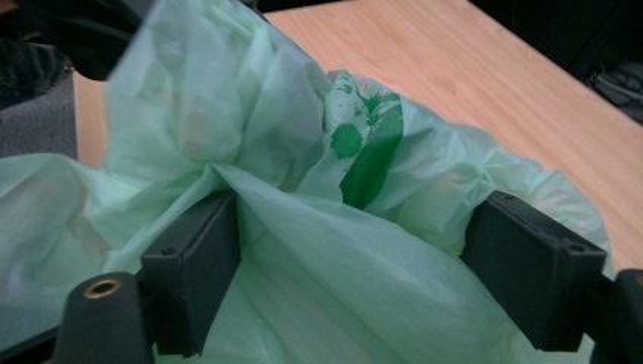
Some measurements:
dist the bag at (264, 114) to point (478, 116)? Report lengths in centimeters.
37.3
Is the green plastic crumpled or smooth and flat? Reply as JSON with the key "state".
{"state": "crumpled"}
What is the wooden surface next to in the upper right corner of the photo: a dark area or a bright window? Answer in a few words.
A dark area
Give me the depth of the bag at (264, 114). Report lengths in centimeters.
7.9
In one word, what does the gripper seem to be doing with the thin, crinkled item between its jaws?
Grasping
From the camera, how far is point (625, 211)? Report lengths in centimeters.
32.0
Could you check if point (379, 17) is closer to the camera than 20 cm? (yes/no)
no
